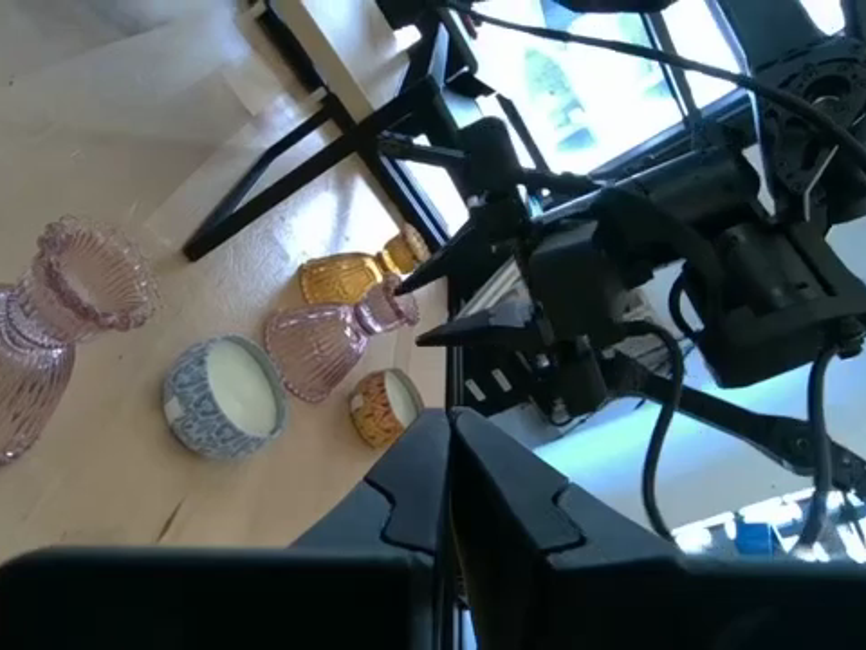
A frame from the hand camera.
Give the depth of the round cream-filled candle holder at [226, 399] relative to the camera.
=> 0.281 m
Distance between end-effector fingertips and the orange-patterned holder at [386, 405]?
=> 0.313 m
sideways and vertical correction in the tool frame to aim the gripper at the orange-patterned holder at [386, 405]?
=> 0.013 m to the left and 0.138 m down
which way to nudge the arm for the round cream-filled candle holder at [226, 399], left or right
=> left
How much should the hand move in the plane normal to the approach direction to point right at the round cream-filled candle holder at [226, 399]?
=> 0.089 m to the left and 0.072 m down
